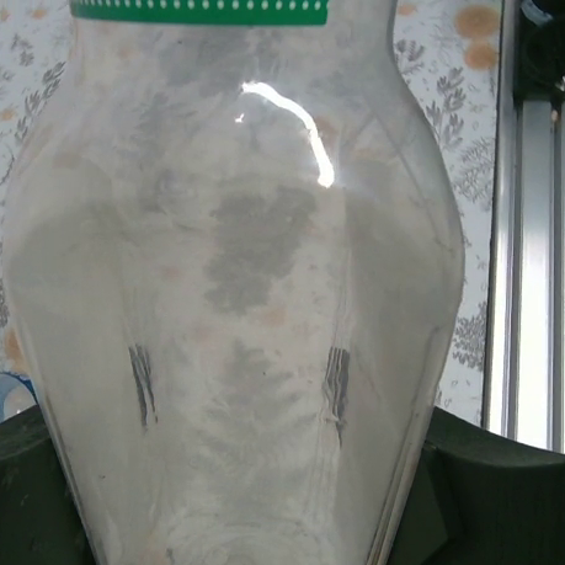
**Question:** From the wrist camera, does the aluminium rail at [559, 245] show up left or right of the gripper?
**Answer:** right

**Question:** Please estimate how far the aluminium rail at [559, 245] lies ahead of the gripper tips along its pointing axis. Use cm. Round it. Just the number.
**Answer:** 19

